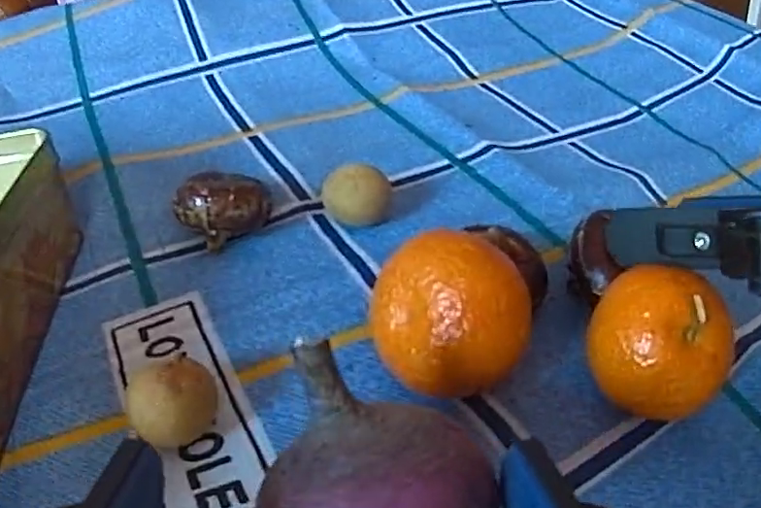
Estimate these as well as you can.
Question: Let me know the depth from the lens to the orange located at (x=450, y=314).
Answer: 15.1 cm.

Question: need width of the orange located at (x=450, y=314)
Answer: 4.5 cm.

